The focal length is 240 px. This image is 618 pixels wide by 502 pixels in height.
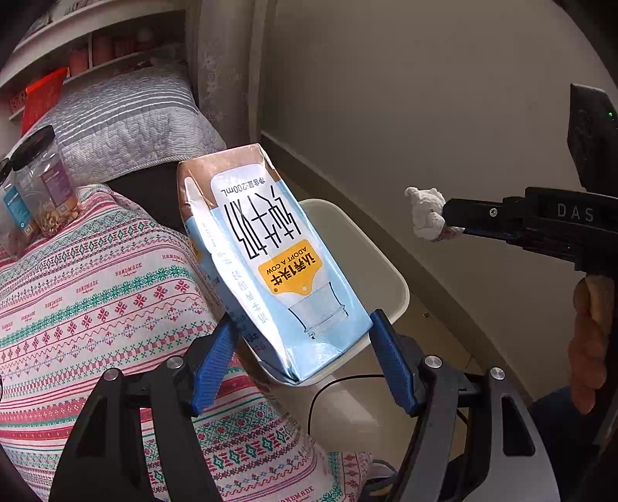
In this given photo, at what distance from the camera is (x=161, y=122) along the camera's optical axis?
1.048 ft

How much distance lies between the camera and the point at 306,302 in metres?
0.10

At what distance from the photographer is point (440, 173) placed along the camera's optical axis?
0.44 metres

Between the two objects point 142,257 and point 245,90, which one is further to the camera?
point 245,90

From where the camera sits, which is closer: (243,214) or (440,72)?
(243,214)

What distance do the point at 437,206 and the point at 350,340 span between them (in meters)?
0.11

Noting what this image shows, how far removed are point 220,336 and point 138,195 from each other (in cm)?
47.6

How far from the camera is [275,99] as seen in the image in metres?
0.69

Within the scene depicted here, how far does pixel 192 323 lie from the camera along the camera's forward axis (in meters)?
0.22

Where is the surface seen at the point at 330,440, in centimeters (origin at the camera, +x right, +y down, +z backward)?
(5.2, 37.4, -37.0)

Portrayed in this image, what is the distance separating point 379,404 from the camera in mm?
436

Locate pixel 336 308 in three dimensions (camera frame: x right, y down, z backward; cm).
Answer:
(1.4, 2.4, -10.5)

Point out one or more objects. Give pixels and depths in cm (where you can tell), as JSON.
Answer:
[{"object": "patterned cloth", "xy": [97, 294]}, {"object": "light blue milk carton", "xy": [270, 263], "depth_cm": 10.4}, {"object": "white trash bin", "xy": [390, 278], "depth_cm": 32.7}, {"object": "tissue", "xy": [425, 212], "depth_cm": 14.4}]

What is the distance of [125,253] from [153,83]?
407 millimetres

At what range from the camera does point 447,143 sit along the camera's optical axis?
1.272ft

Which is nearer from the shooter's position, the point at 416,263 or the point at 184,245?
the point at 184,245

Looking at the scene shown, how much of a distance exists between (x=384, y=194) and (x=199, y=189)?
0.56m

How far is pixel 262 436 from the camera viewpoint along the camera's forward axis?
0.17 m
